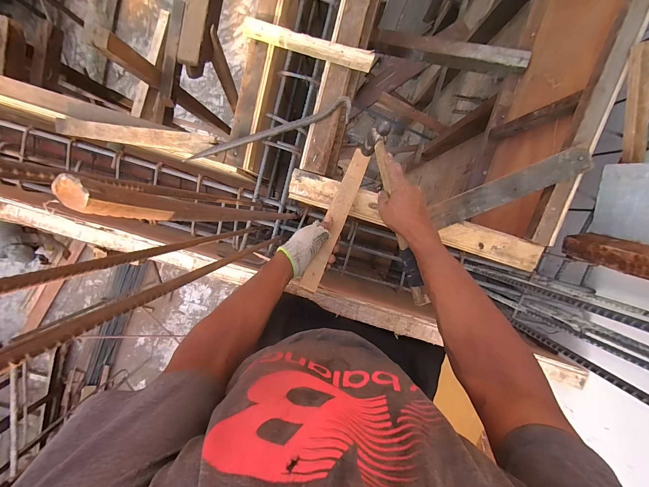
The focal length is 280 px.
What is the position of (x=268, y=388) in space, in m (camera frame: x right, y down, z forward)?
(-0.049, 0.127, 0.246)

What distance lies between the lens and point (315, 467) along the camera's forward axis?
0.594 ft

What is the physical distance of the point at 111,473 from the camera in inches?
7.23

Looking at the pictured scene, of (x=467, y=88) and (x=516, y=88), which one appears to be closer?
(x=516, y=88)

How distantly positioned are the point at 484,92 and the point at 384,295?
1.45 m

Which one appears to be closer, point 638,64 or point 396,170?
point 396,170

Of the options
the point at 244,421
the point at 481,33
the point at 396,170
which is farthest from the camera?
the point at 481,33

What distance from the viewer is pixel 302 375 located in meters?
0.28

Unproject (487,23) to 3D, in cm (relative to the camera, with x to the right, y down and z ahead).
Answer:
(86.3, -116.2, 148.7)

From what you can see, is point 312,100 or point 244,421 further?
point 312,100

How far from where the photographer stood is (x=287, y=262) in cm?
51.4

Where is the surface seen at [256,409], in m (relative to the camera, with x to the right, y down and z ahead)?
(-0.053, 0.131, 0.222)

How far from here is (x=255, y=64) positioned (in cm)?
60.5

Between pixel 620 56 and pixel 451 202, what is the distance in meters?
0.42

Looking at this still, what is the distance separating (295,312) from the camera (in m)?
0.56

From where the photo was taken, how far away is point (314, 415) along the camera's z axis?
0.22 metres

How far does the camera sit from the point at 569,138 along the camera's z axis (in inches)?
23.90

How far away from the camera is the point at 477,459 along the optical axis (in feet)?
0.69

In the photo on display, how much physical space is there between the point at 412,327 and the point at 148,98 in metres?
1.17

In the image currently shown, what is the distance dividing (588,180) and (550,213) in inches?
5.83

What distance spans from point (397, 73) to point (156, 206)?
209.8 centimetres

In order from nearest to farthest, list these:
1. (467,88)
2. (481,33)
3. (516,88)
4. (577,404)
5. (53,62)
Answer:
(577,404) → (516,88) → (53,62) → (481,33) → (467,88)

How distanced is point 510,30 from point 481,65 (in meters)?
0.86
